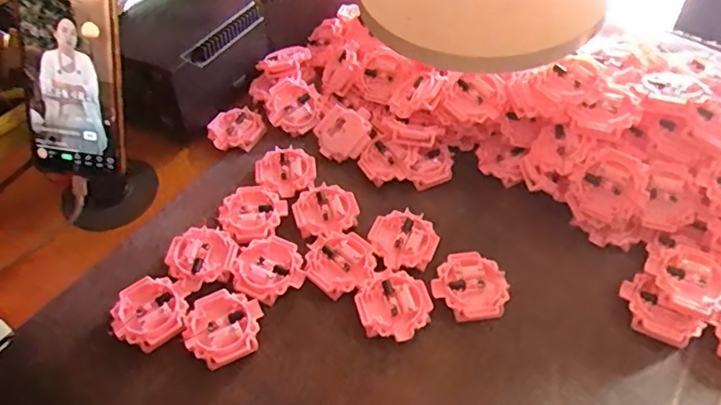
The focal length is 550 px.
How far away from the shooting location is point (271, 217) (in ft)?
1.47

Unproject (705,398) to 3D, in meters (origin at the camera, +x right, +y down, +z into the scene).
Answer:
(0.228, 0.130, 0.382)

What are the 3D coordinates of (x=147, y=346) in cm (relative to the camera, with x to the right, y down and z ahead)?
(-14.9, 10.0, 38.1)

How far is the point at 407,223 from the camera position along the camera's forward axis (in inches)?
17.59

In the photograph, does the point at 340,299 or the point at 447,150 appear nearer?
the point at 340,299

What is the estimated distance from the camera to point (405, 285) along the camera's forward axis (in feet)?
1.34

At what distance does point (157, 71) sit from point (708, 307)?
18.46 inches

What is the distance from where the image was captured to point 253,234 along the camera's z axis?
0.44 meters

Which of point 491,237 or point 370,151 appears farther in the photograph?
point 370,151

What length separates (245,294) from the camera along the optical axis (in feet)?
1.32

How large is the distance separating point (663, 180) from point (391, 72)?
24.8 cm

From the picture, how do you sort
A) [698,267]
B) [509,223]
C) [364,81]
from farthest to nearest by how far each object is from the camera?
1. [364,81]
2. [509,223]
3. [698,267]

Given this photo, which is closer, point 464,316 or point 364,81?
point 464,316

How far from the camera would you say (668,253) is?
16.36 inches

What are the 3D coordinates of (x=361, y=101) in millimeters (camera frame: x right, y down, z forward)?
(1, -99, 531)

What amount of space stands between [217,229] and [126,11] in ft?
0.80

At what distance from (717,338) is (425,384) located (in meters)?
0.21

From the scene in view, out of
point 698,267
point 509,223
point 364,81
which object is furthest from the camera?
point 364,81

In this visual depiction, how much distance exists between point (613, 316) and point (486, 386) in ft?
0.37

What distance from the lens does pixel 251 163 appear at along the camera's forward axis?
497mm

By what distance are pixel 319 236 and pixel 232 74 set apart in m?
0.20

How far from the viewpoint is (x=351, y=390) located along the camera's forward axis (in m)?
0.37

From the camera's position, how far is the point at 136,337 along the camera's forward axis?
379 millimetres
